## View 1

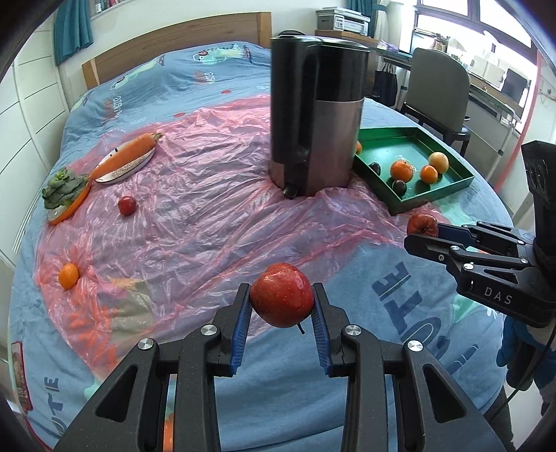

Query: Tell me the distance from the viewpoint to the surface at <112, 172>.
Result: The depth is 37 centimeters.
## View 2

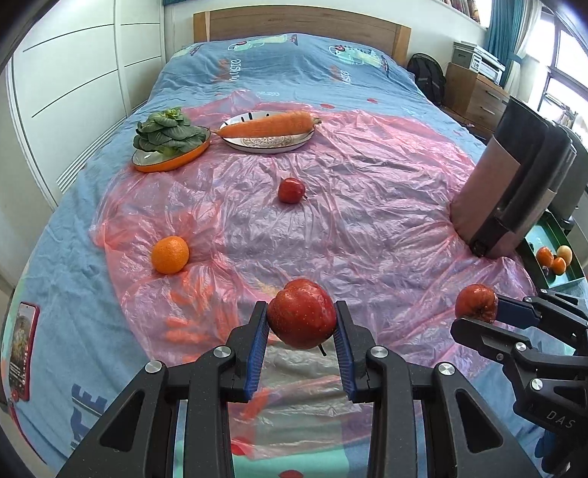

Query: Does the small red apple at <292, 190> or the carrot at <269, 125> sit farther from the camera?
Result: The carrot is farther.
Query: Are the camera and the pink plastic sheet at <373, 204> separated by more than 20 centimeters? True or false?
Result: True.
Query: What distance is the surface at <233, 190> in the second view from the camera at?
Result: I'd estimate 31 centimeters.
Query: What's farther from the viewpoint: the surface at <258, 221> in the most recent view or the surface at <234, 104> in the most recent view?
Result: I think the surface at <234, 104> in the most recent view.
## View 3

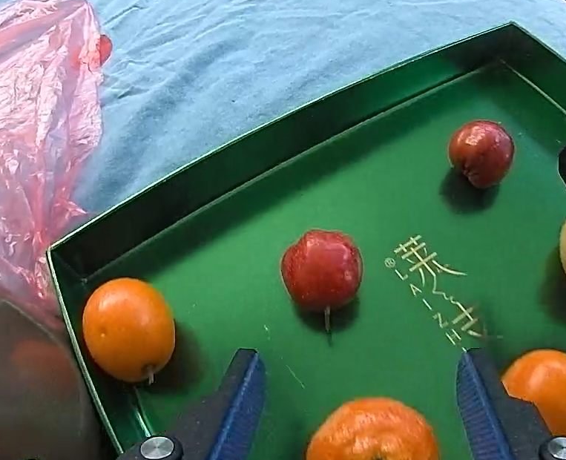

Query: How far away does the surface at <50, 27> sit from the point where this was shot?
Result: Depth: 36 centimeters.
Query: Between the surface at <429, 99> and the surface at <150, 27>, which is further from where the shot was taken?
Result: It would be the surface at <150, 27>.
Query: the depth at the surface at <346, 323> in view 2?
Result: The camera is 10 centimeters from the surface at <346, 323> in view 2.
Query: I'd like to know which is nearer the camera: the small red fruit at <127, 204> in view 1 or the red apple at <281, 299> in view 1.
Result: The red apple is nearer.
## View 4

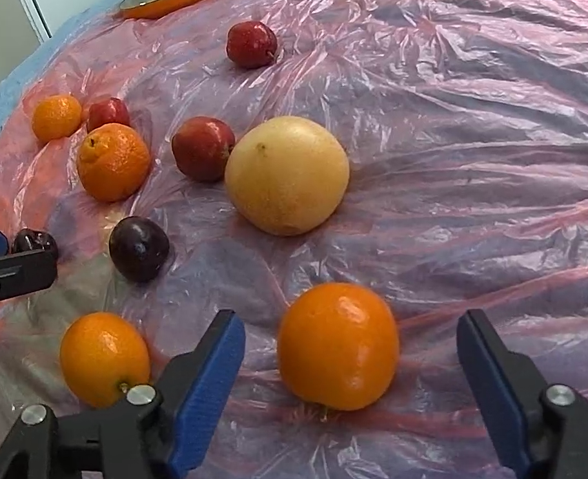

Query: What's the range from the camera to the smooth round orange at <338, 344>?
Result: Estimated at 11 centimeters.
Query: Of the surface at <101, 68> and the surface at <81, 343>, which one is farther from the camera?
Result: The surface at <101, 68> is deeper.
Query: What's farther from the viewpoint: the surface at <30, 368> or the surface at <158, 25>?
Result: The surface at <158, 25> is the farther one.
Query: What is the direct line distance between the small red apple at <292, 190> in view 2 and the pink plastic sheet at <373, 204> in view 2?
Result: It comes to 11 centimeters.
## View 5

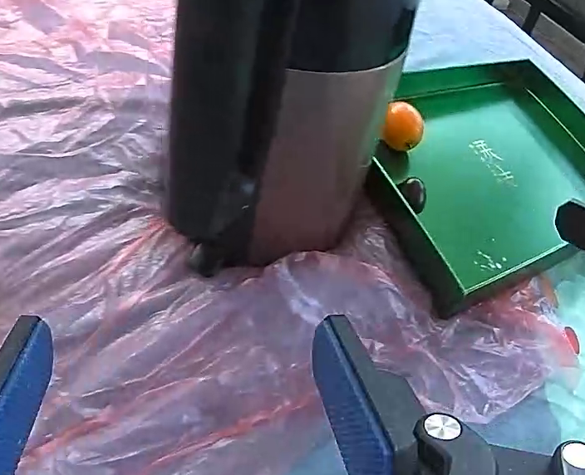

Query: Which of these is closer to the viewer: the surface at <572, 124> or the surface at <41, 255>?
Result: Going with the surface at <41, 255>.
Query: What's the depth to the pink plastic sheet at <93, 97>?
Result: Estimated at 38 centimeters.
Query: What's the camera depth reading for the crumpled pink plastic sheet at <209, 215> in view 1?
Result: Looks like 30 centimeters.
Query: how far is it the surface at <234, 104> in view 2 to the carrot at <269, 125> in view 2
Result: Approximately 19 centimeters.
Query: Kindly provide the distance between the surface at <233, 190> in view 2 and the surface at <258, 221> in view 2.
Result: 7 centimeters or so.
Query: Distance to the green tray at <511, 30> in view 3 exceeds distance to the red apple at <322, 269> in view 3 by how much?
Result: 7 centimeters more distance.
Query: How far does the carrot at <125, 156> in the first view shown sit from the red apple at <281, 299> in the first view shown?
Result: That's roughly 51 centimeters.
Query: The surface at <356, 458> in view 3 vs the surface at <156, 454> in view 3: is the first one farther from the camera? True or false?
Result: True.
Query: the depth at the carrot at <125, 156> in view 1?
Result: It's roughly 38 centimeters from the lens.
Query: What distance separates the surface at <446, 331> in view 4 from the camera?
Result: 12 centimeters, roughly.
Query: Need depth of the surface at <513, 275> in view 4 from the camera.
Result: Roughly 12 centimeters.
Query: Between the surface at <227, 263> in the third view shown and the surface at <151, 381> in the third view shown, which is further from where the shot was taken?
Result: It would be the surface at <227, 263> in the third view shown.
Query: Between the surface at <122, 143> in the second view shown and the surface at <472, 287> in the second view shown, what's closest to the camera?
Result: The surface at <472, 287> in the second view shown is closest.
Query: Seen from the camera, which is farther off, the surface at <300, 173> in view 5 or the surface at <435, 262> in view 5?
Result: It would be the surface at <435, 262> in view 5.
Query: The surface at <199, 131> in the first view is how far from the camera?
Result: It's about 46 centimeters away.
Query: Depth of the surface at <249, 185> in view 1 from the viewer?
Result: Estimated at 34 centimeters.
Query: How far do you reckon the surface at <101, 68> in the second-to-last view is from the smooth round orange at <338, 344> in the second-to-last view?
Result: I get 33 centimeters.
